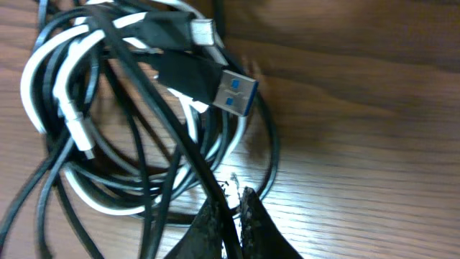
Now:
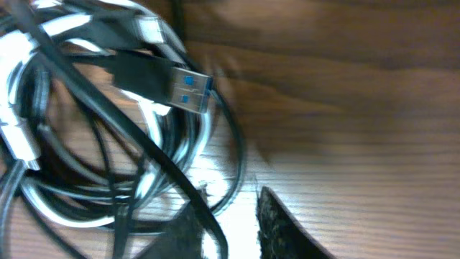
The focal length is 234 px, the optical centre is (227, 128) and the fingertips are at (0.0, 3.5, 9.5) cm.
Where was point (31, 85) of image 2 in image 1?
[80, 79]
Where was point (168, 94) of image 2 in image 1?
[212, 95]
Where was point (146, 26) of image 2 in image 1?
[198, 29]
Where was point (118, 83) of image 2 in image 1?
[163, 80]
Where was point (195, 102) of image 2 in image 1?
[240, 105]
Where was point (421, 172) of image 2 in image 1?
out of view
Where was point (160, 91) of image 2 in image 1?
[205, 91]
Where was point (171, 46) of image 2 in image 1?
[217, 47]
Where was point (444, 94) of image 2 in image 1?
out of view
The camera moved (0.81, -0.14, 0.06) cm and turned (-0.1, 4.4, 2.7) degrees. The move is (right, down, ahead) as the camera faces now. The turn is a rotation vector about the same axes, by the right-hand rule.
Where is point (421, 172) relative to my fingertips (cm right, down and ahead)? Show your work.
Match in image 1: out of view, so can't triangulate
Depth by eye ≈ 10.8 cm
Right of the camera = (x - centre x) × depth / focal length = (421 - 227) × 10.8 / 234 = 9.0 cm
Down from the camera = (y - centre y) × depth / focal length = (172 - 128) × 10.8 / 234 = 2.0 cm
Offset = (right, down, depth) - fingertips = (9.0, 2.0, 10.8) - (0.0, 3.5, 9.5) = (9.0, -1.5, 1.3) cm
If I closed now, would that point be between the fingertips? no
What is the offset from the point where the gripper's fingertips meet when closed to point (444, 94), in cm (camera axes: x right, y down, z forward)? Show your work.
Match in image 1: out of view, so can't triangulate
Depth by eye ≈ 10.3 cm
Right of the camera = (x - centre x) × depth / focal length = (444 - 227) × 10.3 / 234 = 9.6 cm
Down from the camera = (y - centre y) × depth / focal length = (94 - 128) × 10.3 / 234 = -1.5 cm
Offset = (right, down, depth) - fingertips = (9.6, -1.5, 10.3) - (0.0, 3.5, 9.5) = (9.6, -5.0, 0.8) cm
If I closed now, would that point be between the fingertips? no
